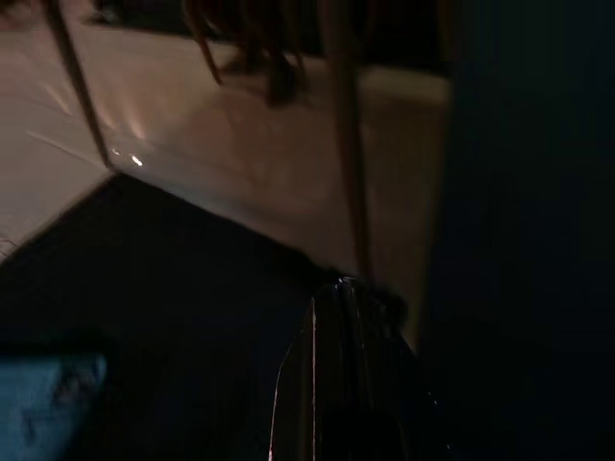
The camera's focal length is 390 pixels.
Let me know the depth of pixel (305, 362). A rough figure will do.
8 centimetres
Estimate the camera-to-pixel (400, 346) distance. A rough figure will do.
8 centimetres
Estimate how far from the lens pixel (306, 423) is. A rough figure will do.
7 centimetres
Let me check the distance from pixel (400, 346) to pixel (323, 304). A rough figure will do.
2 centimetres
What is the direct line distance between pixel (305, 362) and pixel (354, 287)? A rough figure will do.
3 centimetres
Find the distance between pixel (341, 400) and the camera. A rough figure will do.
7 centimetres
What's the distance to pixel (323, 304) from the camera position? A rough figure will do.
9 centimetres
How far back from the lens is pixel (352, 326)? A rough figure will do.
8 centimetres
